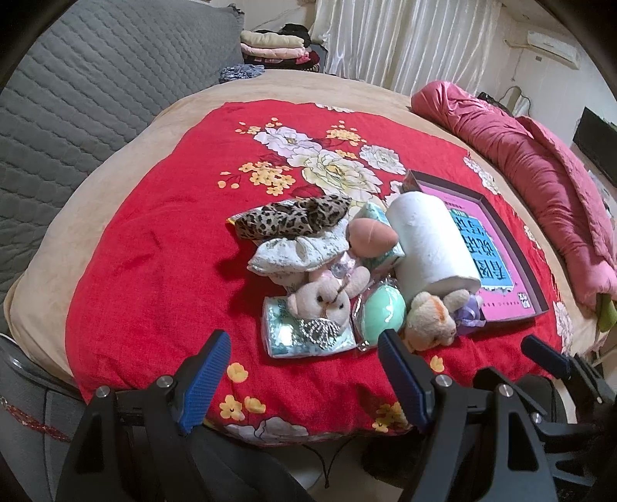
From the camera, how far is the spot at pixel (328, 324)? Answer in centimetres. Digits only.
17.7
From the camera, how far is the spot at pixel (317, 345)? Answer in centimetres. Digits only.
17.2
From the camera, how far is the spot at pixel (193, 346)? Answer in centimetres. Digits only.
18.7
